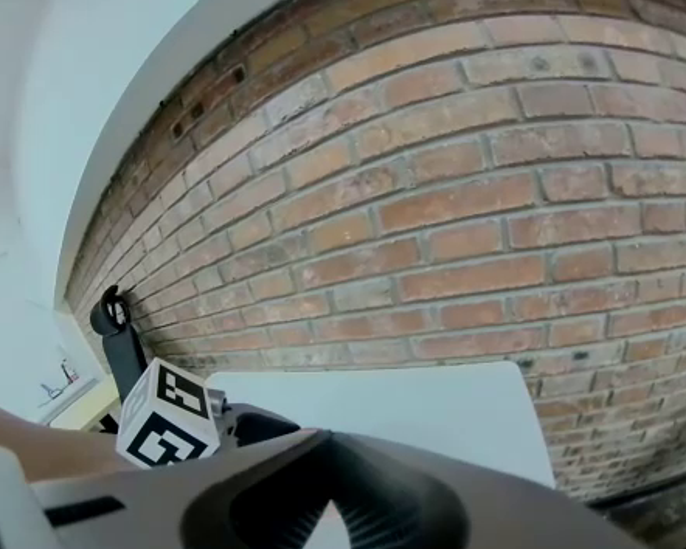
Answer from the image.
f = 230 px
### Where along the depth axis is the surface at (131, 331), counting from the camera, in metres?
The surface at (131, 331) sits about 0.585 metres away.

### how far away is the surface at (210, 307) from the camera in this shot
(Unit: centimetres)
Roughly 55.8 centimetres from the viewpoint.

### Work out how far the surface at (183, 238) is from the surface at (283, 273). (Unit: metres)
approx 0.295 metres

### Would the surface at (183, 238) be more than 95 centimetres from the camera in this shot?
no

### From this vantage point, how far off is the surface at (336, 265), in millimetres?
Looks like 407 millimetres.

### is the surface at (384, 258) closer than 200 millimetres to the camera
no

